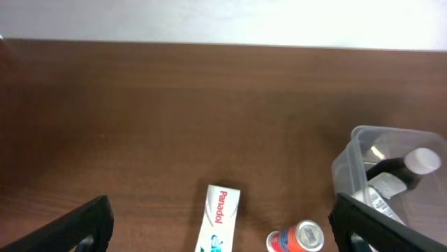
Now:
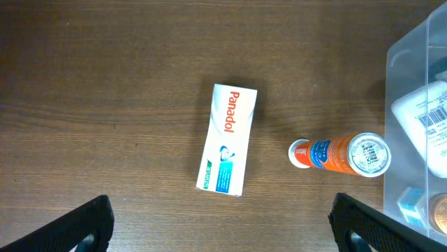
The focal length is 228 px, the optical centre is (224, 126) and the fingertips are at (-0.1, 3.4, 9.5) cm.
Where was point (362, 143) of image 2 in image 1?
[304, 227]
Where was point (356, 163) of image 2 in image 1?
[302, 241]
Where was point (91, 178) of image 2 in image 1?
out of view
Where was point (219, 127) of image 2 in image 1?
[211, 219]
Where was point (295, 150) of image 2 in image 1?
[270, 240]
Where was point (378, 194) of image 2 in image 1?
out of view
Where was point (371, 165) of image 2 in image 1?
[312, 243]
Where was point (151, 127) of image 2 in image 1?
[155, 218]
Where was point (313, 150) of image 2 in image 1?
[281, 237]
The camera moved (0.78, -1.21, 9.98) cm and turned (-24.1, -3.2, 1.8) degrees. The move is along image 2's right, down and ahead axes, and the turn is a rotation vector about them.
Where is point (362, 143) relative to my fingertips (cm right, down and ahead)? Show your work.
Match in image 1: (304, 227)
Lens distortion: small
With the camera's turn undone = (304, 227) rotated by (24.1, 3.2, -1.8) degrees = (313, 124)
Disparity in x = 313 - 362 = -49 px
Pixels from centre = 313 - 224 = 89 px
Depth = (focal length * move right - pixels from centre * move ahead) / disparity = (228 * 0.78 - 89 * 9.98) / (-49) = (177.84 - 888.22) / (-49) = -710.38 / (-49) = 14.5 cm
Right of the camera = (x - centre x) * depth / focal length = (362 - 224) * 14.5 / 228 = 8.8 cm
Down from the camera = (y - centre y) * depth / focal length = (143 - 126) * 14.5 / 228 = 1.1 cm
From the fingertips = (right, down, depth) - fingertips = (8.8, 1.1, 14.5) - (-0.1, 3.4, 9.5) = (8.9, -2.3, 5.0) cm
Between the fingers? no
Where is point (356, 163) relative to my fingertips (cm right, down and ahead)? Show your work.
Match in image 1: (302, 241)
Lens distortion: small
With the camera's turn undone = (302, 241) rotated by (24.1, 3.2, -1.8) degrees = (309, 135)
Disparity in x = 309 - 356 = -47 px
Pixels from centre = 309 - 224 = 85 px
Depth = (focal length * move right - pixels from centre * move ahead) / disparity = (228 * 0.78 - 85 * 9.98) / (-47) = (177.84 - 848.3) / (-47) = -670.46 / (-47) = 14.3 cm
Right of the camera = (x - centre x) * depth / focal length = (356 - 224) * 14.3 / 228 = 8.3 cm
Down from the camera = (y - centre y) * depth / focal length = (163 - 126) * 14.3 / 228 = 2.3 cm
From the fingertips = (right, down, depth) - fingertips = (8.3, 2.3, 14.3) - (-0.1, 3.4, 9.5) = (8.4, -1.1, 4.8) cm
Between the fingers? no
